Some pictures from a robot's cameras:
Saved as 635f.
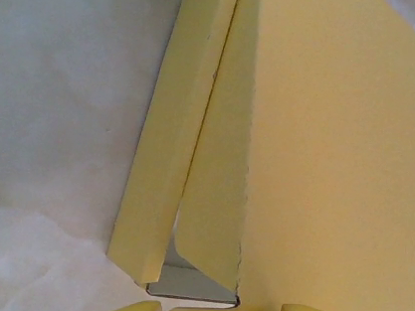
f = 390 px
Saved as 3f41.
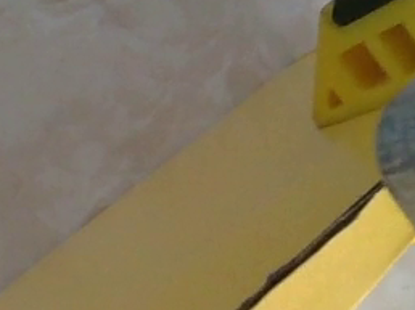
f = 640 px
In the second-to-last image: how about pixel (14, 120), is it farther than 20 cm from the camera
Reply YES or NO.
NO.

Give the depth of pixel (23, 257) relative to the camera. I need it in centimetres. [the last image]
Relative to the camera, pixel (23, 257) sits at a depth of 23.2 cm.

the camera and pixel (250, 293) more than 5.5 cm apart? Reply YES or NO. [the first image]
YES.

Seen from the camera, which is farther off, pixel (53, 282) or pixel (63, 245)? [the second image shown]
Depth comparison of pixel (53, 282) and pixel (63, 245): the farther is pixel (63, 245).

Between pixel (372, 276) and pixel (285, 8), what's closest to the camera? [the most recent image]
Comparing pixel (372, 276) with pixel (285, 8), the nearer to the camera is pixel (372, 276).

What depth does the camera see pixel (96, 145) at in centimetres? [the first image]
Along the camera's viewing axis, pixel (96, 145) is 13.7 cm out.

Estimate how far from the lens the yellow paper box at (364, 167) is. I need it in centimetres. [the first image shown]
From where the picture was taken, the yellow paper box at (364, 167) is about 13.0 cm away.

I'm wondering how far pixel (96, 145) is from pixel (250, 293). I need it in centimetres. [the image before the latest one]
A straight line from pixel (250, 293) to pixel (96, 145) would be 7.7 cm long.

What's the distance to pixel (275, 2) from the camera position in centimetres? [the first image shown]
From where the picture was taken, pixel (275, 2) is about 11.9 cm away.

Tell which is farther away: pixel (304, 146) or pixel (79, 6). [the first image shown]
Comparing how far pixel (304, 146) and pixel (79, 6) are from the camera, the farther is pixel (79, 6).

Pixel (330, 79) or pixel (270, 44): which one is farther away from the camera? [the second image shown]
Checking pixel (330, 79) against pixel (270, 44), the farther from the camera turns out to be pixel (270, 44).

